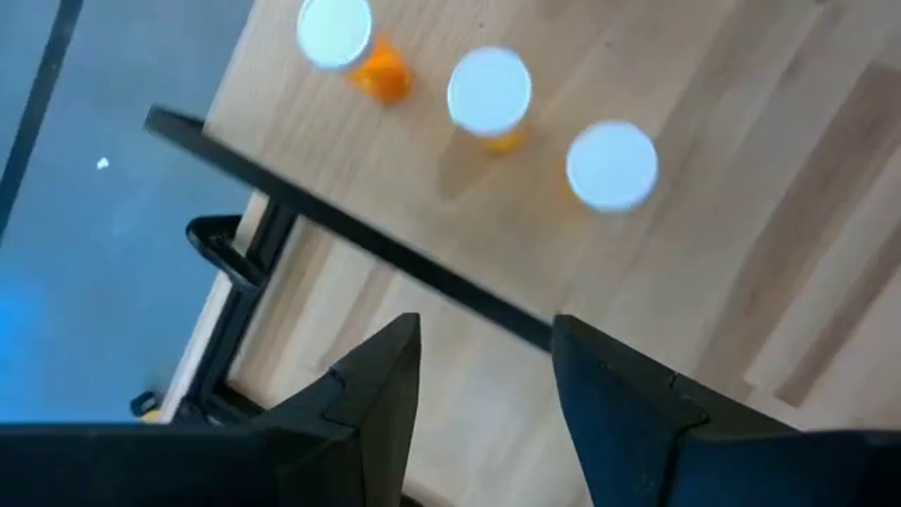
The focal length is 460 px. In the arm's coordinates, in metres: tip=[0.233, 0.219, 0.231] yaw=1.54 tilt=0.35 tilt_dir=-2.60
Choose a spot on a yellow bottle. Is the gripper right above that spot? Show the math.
Yellow bottle: at (342, 42)
Going straight down, the gripper lands at: (519, 286)
Error right in the picture ≈ -0.055 m
Error up in the picture ≈ 0.087 m
Picture right, in the arm's axes = (cos(yaw), sin(yaw)) = (cos(1.54), sin(1.54)) = (0.031, 1.000)
Picture up, in the arm's axes = (-sin(yaw), cos(yaw)) = (-1.000, 0.031)
Move = error right × picture right + error up × picture up = -0.055 × (0.031, 1.000) + 0.087 × (-1.000, 0.031) = (-0.089, -0.052) m
Goal = tip + move = (0.233, 0.219) + (-0.089, -0.052) = (0.144, 0.167) m
Distance to move = √((-0.089)² + (-0.052)²) = 0.103 m
Lined up (within 0.02 m)? 0.103 ≥ 0.02, so no
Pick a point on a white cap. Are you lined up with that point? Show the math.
White cap: at (489, 86)
Going straight down, the gripper lands at: (519, 286)
Error right in the picture ≈ -0.006 m
Error up in the picture ≈ 0.071 m
Picture right, in the arm's axes = (cos(yaw), sin(yaw)) = (cos(1.54), sin(1.54)) = (0.031, 1.000)
Picture up, in the arm's axes = (-sin(yaw), cos(yaw)) = (-1.000, 0.031)
Move = error right × picture right + error up × picture up = -0.006 × (0.031, 1.000) + 0.071 × (-1.000, 0.031) = (-0.071, -0.004) m
Goal = tip + move = (0.233, 0.219) + (-0.071, -0.004) = (0.162, 0.215) m
Distance to move = √((-0.071)² + (-0.004)²) = 0.071 m
Lined up (within 0.02 m)? 0.071 ≥ 0.02, so no
